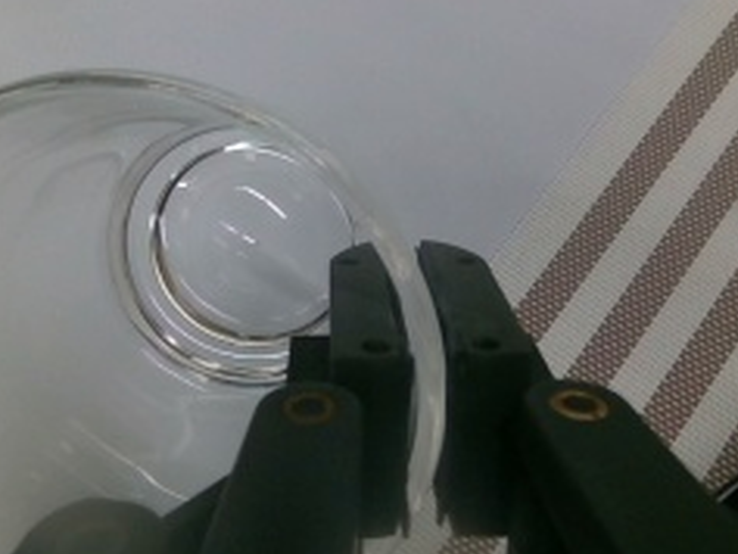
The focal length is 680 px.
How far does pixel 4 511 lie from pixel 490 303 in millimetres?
108

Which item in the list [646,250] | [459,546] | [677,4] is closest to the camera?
[459,546]

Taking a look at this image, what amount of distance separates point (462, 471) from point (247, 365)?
0.074 m

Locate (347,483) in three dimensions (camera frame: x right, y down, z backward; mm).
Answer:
(-2, 18, -61)

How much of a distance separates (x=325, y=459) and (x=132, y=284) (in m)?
0.096

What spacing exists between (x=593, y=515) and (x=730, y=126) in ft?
0.671

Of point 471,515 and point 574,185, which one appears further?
point 574,185

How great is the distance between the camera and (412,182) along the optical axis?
0.221 metres

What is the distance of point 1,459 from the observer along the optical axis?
0.446ft

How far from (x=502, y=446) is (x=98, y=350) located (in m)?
0.098

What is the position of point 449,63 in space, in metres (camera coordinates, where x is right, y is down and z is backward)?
(0.028, -0.074, -0.233)

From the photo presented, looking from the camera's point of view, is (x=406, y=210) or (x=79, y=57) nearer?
(x=406, y=210)

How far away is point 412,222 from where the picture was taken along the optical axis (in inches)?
8.55

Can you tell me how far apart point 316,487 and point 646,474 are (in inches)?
1.17

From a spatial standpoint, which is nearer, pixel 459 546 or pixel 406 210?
pixel 459 546

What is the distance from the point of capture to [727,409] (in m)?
0.197

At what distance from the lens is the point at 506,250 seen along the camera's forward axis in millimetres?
213

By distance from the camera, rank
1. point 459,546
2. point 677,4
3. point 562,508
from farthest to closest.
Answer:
point 677,4 > point 459,546 > point 562,508

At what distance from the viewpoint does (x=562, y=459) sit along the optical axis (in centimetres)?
6.5

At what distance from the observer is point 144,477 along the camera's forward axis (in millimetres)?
138

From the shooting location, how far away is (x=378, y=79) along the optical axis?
0.764 feet

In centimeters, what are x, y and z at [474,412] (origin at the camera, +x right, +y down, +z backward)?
(1.2, 1.6, -8.1)

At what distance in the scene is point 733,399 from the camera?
19.7 cm
